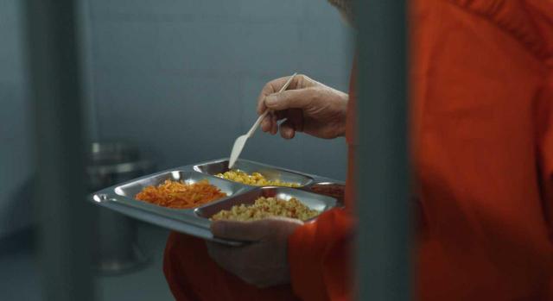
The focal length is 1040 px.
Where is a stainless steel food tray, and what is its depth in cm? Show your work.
Position in the image: (235, 193)
Opposite edges: (90, 200), (342, 186)
Size in pixels = sqrt((342 - 90)**2 + (200 - 186)**2) = 252 px
Actual size ~ 32.5 cm
Distance = focal length * actual size / size in pixels = 1040 * 32.5 / 252 = 134.1 cm
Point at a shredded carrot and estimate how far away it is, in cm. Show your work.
Position in the image: (181, 194)
Opposite edges: (135, 197), (225, 193)
Size in pixels = sqrt((225 - 135)**2 + (197 - 193)**2) = 90 px
Actual size ~ 11.4 cm
Distance = focal length * actual size / size in pixels = 1040 * 11.4 / 90 = 131.7 cm
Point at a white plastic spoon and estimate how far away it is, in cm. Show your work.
Position in the image: (251, 130)
Opposite edges: (228, 168), (295, 72)
Size in pixels = sqrt((295 - 228)**2 + (168 - 72)**2) = 117 px
Actual size ~ 16.1 cm
Distance = focal length * actual size / size in pixels = 1040 * 16.1 / 117 = 143.1 cm
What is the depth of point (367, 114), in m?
0.639
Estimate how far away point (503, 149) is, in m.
0.987
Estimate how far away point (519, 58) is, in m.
0.984
